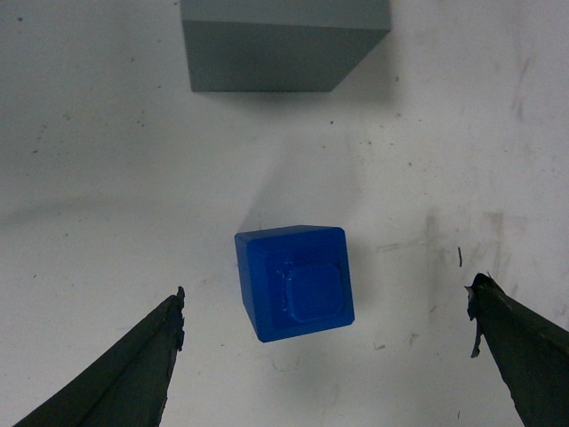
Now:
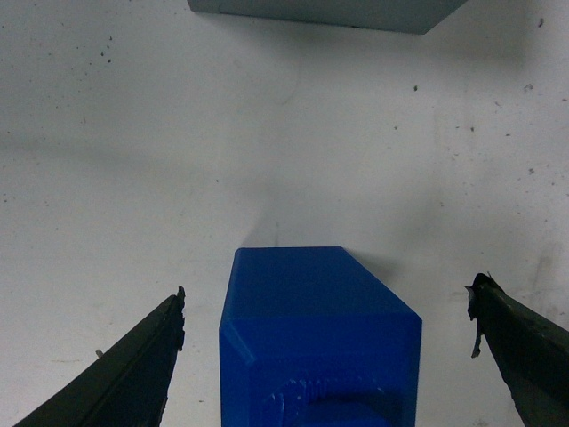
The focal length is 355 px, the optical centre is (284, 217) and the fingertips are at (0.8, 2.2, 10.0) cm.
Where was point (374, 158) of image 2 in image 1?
[313, 167]
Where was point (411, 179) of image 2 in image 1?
[338, 177]
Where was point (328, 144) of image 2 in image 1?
[283, 162]
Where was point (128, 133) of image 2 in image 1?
[158, 169]
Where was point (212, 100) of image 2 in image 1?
[209, 143]
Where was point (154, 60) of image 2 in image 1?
[171, 122]
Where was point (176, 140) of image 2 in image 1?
[189, 169]
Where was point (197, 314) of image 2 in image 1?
[214, 282]
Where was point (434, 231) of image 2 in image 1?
[358, 208]
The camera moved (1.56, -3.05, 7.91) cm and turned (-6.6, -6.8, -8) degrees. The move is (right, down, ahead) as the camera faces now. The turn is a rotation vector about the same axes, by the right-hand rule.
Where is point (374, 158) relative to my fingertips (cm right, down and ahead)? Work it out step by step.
Match in image 1: (313, 167)
Lens distortion: small
With the camera's turn undone = (313, 167) rotated by (6.6, 6.8, 8) degrees = (367, 131)
Shift in y = 131 − 158 = -27 px
Pixels from centre = 131 − 217 = -86 px
Depth = (focal length × move down − pixels from centre × move ahead) ÷ shift = (355 × (-3.05) − (-86) × 7.91) ÷ (-27) = (-1082.75 − (-680.26)) ÷ (-27) = -402.49 ÷ (-27) = 14.9 cm
Right of the camera = (x − centre x) × depth ÷ focal length = (374 − 284) × 14.9 ÷ 355 = 3.8 cm
Down from the camera = (y − centre y) × depth ÷ focal length = (158 − 217) × 14.9 ÷ 355 = -2.5 cm
From the fingertips = (right, down, depth) − fingertips = (3.8, -2.5, 14.9) − (0.8, 2.2, 10.0) = (3.0, -4.7, 4.9) cm
Is that point where the fingertips would close? no
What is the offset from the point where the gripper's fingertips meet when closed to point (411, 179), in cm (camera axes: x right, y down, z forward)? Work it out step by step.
Match in image 1: (338, 177)
Lens distortion: small
With the camera's turn undone = (338, 177) rotated by (6.6, 6.8, 8) degrees = (392, 145)
Shift in y = 145 − 179 = -34 px
Pixels from centre = 145 − 217 = -72 px
Depth = (focal length × move down − pixels from centre × move ahead) ÷ shift = (355 × (-3.05) − (-72) × 7.91) ÷ (-34) = (-1082.75 − (-569.52)) ÷ (-34) = -513.23 ÷ (-34) = 15.1 cm
Right of the camera = (x − centre x) × depth ÷ focal length = (411 − 284) × 15.1 ÷ 355 = 5.4 cm
Down from the camera = (y − centre y) × depth ÷ focal length = (179 − 217) × 15.1 ÷ 355 = -1.6 cm
From the fingertips = (right, down, depth) − fingertips = (5.4, -1.6, 15.1) − (0.8, 2.2, 10.0) = (4.6, -3.8, 5.1) cm
Is that point where the fingertips would close? no
